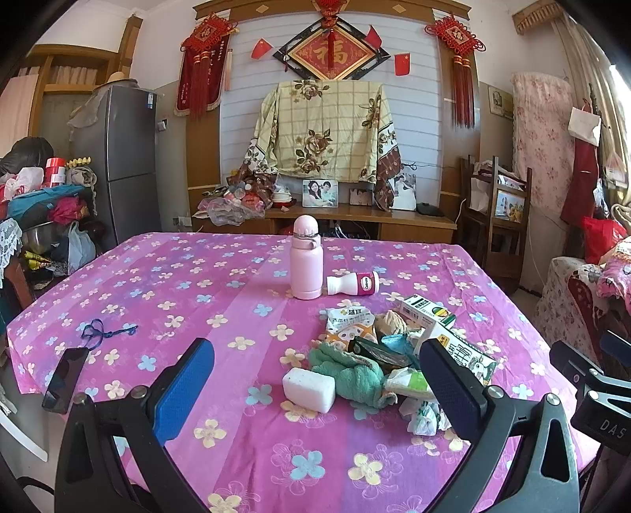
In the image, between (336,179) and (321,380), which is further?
(336,179)

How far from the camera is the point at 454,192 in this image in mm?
1618

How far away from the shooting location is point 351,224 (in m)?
1.597

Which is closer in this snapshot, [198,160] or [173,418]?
[173,418]

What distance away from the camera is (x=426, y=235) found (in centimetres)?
149.5

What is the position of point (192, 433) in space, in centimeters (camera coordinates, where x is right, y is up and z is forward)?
(-14.6, -19.4, 21.4)

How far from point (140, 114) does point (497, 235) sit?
2719mm

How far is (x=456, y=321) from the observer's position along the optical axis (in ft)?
1.377

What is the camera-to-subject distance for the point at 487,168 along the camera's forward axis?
118.3 cm

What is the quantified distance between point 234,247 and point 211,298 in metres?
0.344

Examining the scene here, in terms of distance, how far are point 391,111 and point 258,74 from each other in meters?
1.073

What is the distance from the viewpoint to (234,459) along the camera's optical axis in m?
0.193

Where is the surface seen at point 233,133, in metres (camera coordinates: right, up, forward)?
(-0.639, 1.085, 1.614)

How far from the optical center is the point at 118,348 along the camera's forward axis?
320mm

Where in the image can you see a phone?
(65, 379)

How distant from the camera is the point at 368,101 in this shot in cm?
133.3

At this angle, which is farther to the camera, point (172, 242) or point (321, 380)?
point (172, 242)

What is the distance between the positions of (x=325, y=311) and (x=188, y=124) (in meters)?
2.043
